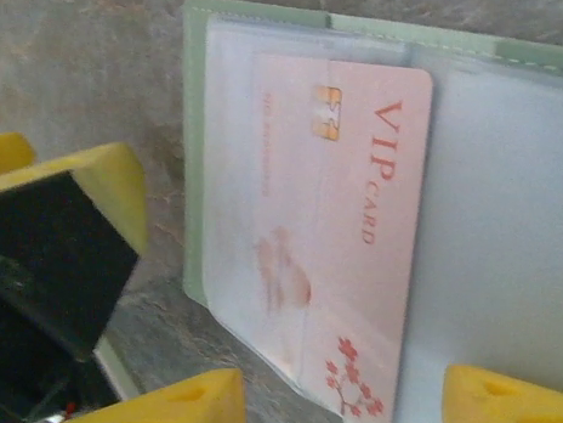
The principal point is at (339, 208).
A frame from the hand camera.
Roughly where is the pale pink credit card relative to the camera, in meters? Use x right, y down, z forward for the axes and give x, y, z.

(0.000, 0.007, 0.120)

